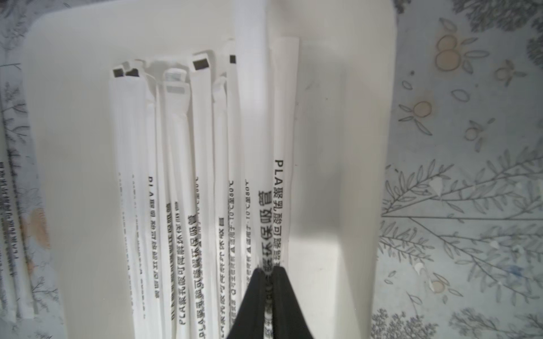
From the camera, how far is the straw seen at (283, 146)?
Approximately 0.115 metres.
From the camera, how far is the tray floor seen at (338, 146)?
Approximately 0.111 metres.
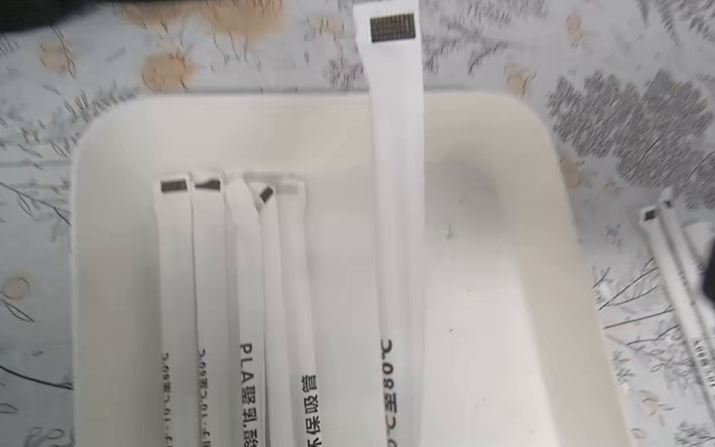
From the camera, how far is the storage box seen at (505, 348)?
Approximately 0.198 metres.
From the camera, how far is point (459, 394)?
Approximately 0.187 metres.
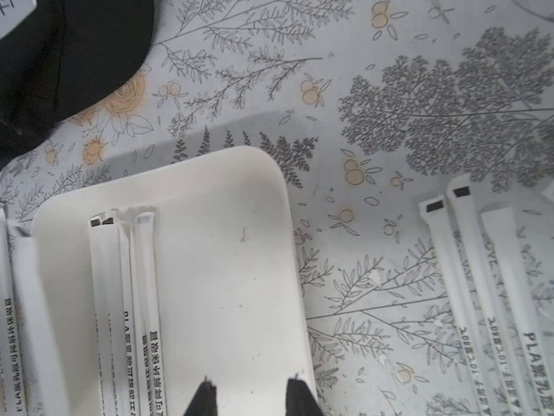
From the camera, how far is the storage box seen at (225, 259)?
Approximately 0.210 metres.
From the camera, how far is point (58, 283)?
Approximately 0.209 metres.
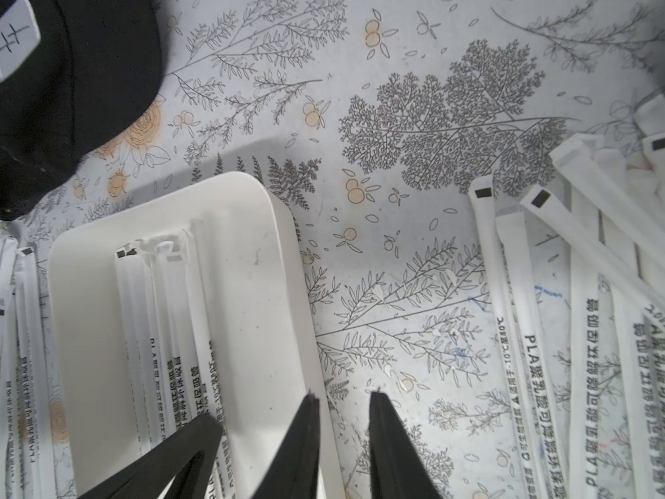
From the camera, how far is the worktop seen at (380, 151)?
Approximately 0.181 metres.
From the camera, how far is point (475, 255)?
Approximately 0.164 metres.
